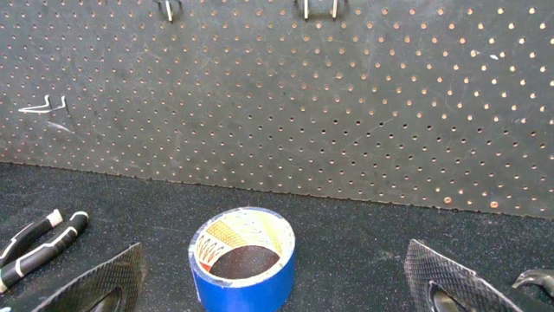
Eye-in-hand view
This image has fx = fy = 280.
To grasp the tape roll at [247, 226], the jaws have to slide left.
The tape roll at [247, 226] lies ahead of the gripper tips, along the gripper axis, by 12.7cm.
